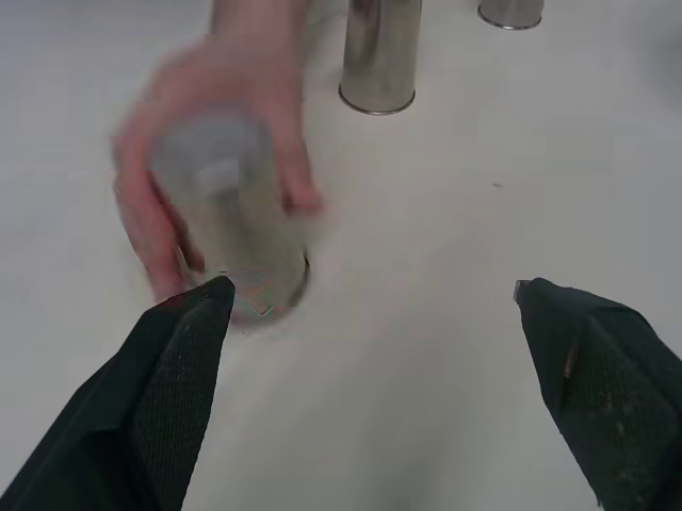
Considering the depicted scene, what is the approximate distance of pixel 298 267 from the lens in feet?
0.705

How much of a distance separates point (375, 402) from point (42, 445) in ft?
0.476

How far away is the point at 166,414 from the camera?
6.6cm

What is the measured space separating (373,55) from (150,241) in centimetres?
19.5

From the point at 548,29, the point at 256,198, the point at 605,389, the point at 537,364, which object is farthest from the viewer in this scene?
the point at 548,29

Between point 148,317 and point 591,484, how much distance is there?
0.084 metres

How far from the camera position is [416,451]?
0.169 metres

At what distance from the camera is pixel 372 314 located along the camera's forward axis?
0.213 meters

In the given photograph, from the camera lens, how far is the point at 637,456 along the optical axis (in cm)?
6.2

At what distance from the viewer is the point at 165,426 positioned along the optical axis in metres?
0.065

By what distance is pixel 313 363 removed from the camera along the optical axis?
0.198m

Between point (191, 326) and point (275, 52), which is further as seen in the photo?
point (275, 52)

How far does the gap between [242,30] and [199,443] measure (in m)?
0.201

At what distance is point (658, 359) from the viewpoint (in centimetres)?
6.3

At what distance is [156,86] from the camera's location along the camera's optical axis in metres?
0.194

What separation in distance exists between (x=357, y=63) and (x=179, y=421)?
0.912 ft

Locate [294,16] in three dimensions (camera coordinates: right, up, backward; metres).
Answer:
(-0.025, 0.128, -0.222)

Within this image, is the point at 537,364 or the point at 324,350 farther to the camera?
the point at 324,350

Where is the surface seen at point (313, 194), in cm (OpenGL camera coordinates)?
(-1.4, 3.2, -21.1)

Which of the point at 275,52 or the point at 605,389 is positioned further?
the point at 275,52

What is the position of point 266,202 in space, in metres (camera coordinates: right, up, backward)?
(-0.030, 0.022, -0.170)

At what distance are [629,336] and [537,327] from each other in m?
0.023

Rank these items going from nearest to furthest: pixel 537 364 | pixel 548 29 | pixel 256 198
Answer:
pixel 537 364
pixel 256 198
pixel 548 29
